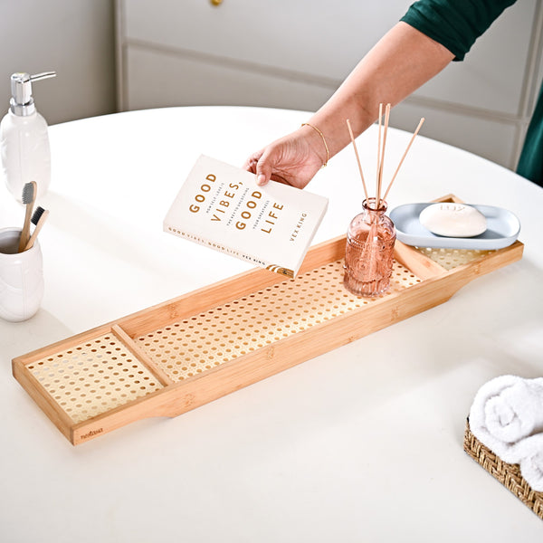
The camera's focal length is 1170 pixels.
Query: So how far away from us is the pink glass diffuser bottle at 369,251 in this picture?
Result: Around 151.0cm.
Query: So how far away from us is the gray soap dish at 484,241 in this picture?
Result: Around 159.5cm.
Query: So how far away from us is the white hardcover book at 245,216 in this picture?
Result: Around 146.3cm.
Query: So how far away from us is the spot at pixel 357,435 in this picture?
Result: Around 134.6cm.
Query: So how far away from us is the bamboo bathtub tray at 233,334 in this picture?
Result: Around 146.2cm.
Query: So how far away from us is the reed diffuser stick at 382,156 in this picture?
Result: Around 145.5cm.
